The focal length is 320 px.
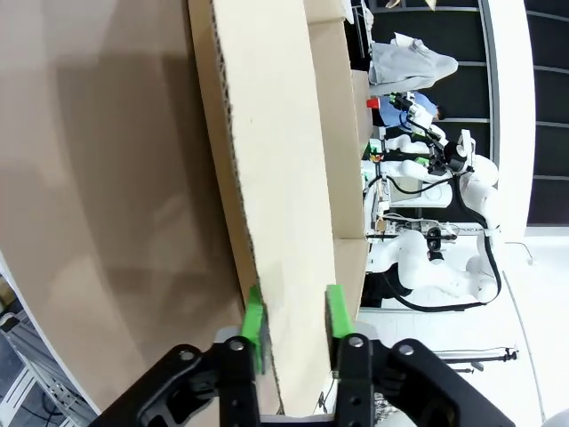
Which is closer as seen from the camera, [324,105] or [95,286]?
[95,286]

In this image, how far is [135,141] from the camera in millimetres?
194

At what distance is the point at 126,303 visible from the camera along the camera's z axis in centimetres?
18.5

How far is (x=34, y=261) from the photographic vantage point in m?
0.125

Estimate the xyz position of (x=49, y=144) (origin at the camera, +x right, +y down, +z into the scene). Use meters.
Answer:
(-0.122, -0.038, 0.133)

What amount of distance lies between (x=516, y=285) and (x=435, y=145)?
4.005 metres

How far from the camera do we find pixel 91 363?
150 millimetres

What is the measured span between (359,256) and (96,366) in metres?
0.408

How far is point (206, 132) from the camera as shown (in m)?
0.273

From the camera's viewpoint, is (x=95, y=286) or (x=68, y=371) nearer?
(x=68, y=371)

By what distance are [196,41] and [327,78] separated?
249mm

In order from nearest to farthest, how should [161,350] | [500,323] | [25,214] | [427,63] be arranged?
[25,214]
[161,350]
[427,63]
[500,323]

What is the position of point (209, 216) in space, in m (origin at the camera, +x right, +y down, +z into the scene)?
(-0.065, -0.002, 0.277)

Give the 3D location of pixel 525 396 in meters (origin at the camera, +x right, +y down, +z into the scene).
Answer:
(2.459, 1.806, 2.232)

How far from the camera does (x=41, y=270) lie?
129mm

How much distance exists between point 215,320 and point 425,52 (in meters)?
3.282

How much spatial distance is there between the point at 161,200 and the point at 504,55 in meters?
4.891

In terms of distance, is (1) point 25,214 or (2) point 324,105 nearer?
(1) point 25,214

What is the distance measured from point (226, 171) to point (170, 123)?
71mm

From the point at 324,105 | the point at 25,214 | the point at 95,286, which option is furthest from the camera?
the point at 324,105

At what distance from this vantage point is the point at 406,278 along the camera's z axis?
1.109 m

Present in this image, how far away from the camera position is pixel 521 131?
145.05 inches

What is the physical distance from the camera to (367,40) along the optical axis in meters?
3.116
